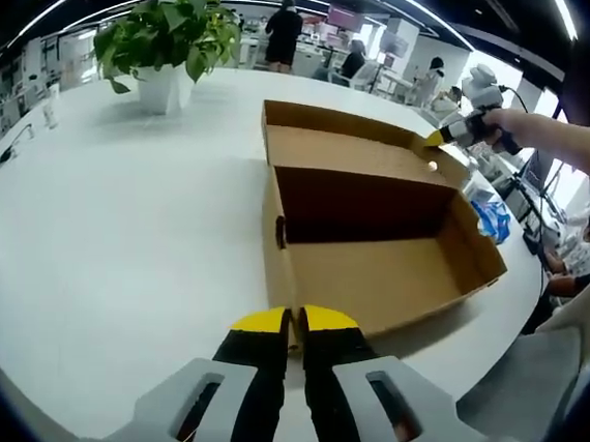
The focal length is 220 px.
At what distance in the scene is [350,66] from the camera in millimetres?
2103

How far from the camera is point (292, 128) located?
306mm

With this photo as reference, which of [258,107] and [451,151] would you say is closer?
[258,107]

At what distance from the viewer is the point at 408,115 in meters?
0.892

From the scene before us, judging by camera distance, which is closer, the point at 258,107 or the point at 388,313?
the point at 388,313

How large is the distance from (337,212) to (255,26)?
7038mm

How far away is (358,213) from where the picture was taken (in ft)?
0.831

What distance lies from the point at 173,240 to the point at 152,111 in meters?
0.392

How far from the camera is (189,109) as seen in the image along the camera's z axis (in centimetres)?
44.1

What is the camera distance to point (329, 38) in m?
2.348

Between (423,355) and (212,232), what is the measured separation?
29.0 centimetres

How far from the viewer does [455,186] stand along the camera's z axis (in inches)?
11.05

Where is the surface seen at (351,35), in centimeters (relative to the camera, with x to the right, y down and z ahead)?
(84.9, -275.3, 230.5)

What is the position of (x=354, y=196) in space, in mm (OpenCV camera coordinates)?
(65, -27, 233)

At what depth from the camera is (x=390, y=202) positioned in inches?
9.86

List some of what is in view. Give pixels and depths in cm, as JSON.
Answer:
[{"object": "shoe box", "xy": [391, 274], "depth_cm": 23.6}, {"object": "white table", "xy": [112, 243], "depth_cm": 19.2}]

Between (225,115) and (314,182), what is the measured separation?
0.358m

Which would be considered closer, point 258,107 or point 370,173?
point 370,173
